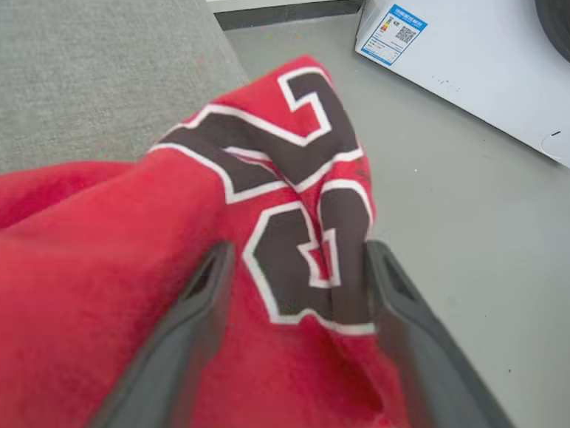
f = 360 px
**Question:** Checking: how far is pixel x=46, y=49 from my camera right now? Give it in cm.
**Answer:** roughly 15.5 cm

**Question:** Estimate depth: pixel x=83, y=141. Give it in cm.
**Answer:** roughly 14.4 cm

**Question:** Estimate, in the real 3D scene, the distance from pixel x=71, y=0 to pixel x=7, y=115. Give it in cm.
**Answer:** roughly 6.7 cm

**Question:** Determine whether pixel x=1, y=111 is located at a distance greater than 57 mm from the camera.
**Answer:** yes

